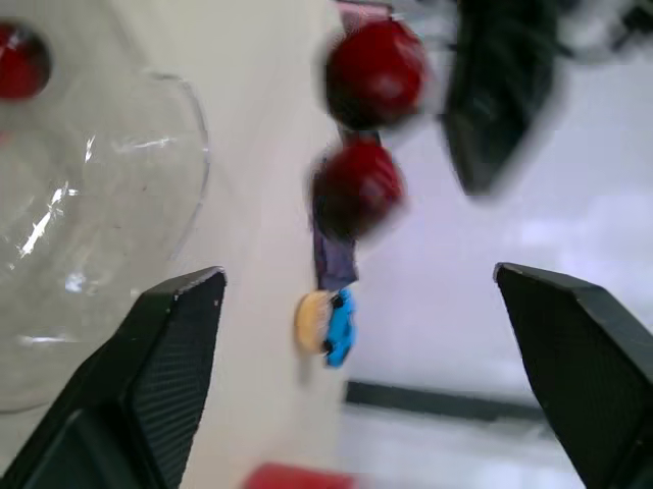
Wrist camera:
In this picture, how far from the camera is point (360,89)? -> approx. 108 millimetres
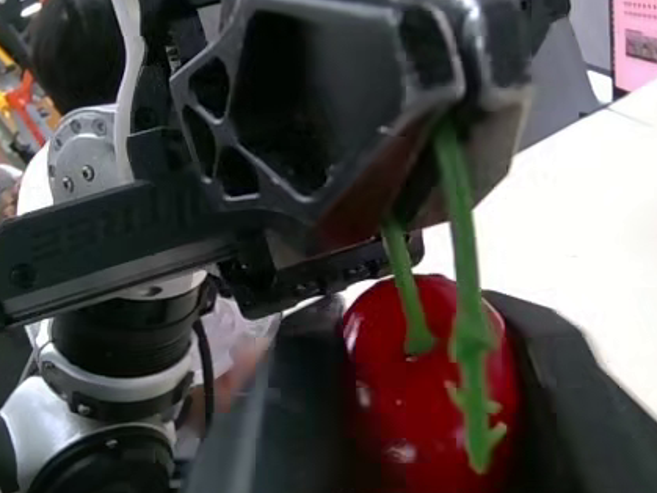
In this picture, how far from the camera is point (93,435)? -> approx. 264 millimetres
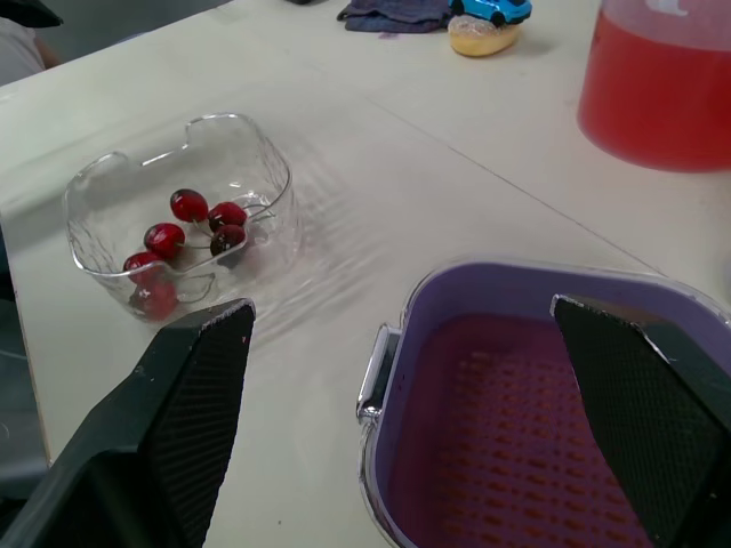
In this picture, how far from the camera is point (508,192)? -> approx. 371 millimetres
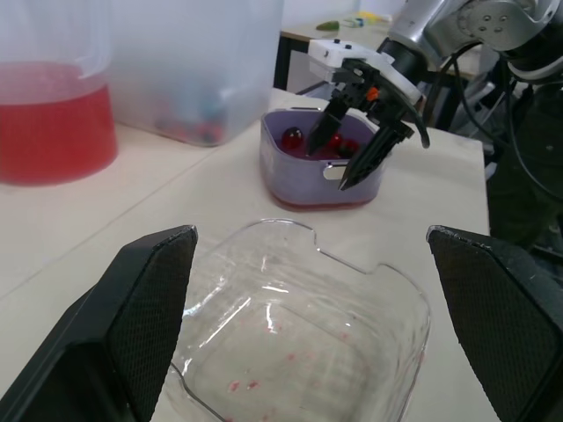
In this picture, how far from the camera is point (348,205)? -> approx. 429 millimetres
